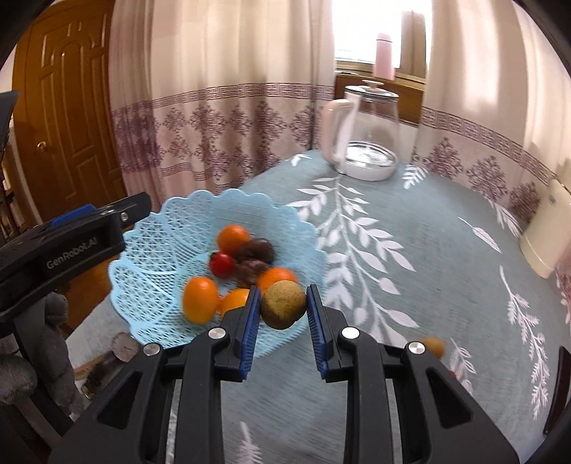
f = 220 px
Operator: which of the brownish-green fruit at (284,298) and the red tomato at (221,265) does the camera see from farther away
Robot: That's the red tomato.
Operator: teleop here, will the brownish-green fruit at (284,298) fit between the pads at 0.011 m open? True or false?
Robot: False.
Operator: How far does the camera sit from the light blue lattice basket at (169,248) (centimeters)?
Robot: I'd estimate 24.3 cm.
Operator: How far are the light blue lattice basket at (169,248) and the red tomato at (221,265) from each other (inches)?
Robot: The distance is about 3.0 in.
